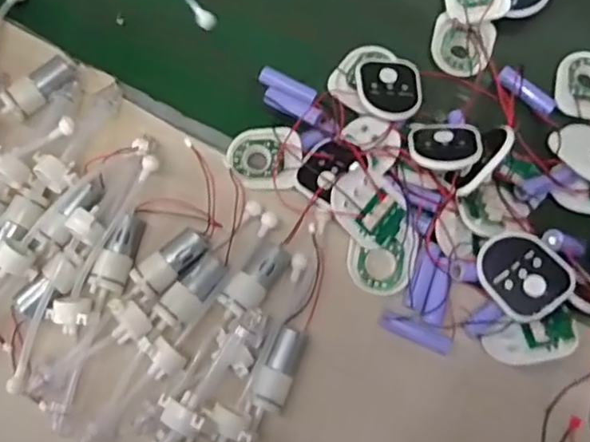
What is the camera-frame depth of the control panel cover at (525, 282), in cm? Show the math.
Opposite edges: (490, 238), (556, 309)
Real size parallel to the image plane ≈ 6.5 cm
Apparent size = √((556 − 490)² + (309 − 238)²) = 97 px
Focal length ≈ 600 px
Depth = focal length × real size / apparent size = 600 × 6.5 / 97 = 40.2 cm
